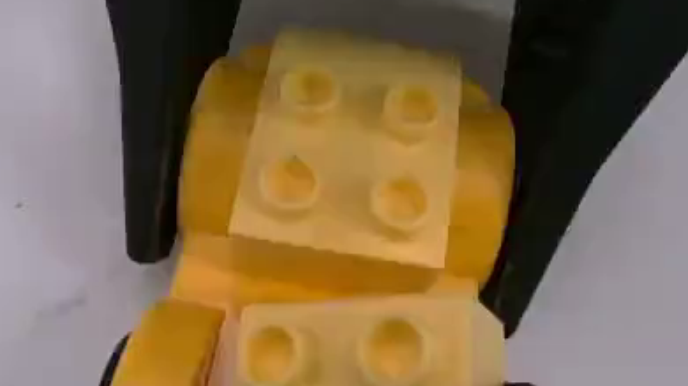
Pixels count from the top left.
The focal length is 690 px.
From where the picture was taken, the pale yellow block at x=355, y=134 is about four inches away.
